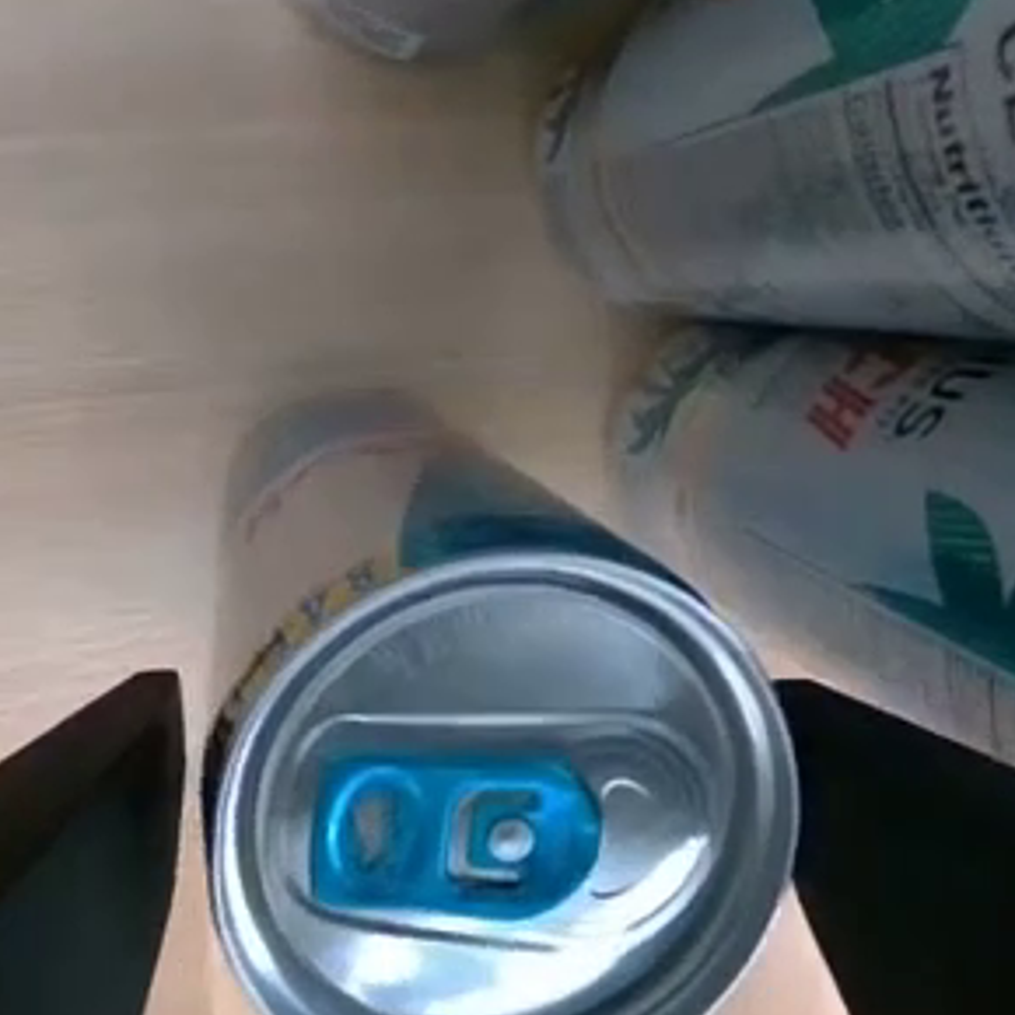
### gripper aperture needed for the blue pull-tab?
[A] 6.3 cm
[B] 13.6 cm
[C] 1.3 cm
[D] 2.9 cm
[C]

